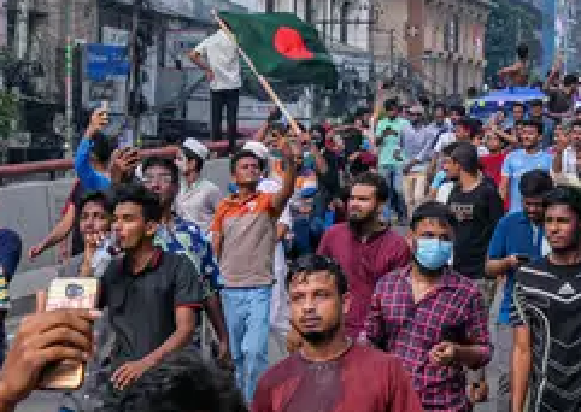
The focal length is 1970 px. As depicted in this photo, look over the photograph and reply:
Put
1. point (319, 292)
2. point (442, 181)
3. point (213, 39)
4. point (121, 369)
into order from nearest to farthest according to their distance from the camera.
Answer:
point (319, 292), point (121, 369), point (442, 181), point (213, 39)

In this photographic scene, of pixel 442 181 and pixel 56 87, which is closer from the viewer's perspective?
pixel 442 181

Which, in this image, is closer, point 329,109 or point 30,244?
point 30,244

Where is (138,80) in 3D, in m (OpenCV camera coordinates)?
(-3.86, -3.18, 49.87)

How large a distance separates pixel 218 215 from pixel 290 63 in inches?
618

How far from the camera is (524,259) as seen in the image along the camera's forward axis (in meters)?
10.7

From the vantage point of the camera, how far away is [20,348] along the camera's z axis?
2894 millimetres

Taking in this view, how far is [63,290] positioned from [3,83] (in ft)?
124

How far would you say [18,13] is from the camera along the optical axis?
45.9 meters

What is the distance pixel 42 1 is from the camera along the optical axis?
156 feet

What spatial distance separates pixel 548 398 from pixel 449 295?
600mm

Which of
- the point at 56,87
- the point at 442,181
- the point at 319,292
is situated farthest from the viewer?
the point at 56,87

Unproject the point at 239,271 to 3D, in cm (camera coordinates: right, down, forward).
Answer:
(-29, 38, 1139)

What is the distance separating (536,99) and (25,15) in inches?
546

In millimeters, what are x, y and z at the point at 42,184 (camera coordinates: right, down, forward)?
(-2684, -234, 21242)

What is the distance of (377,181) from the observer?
31.8 ft

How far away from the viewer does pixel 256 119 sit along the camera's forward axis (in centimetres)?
6334

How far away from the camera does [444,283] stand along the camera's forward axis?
8.10 meters

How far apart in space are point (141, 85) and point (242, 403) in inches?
1970

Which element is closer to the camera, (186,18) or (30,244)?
(30,244)

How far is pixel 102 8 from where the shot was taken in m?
51.2

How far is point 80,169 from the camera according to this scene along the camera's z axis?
45.3 ft

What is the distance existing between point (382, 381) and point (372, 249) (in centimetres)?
383
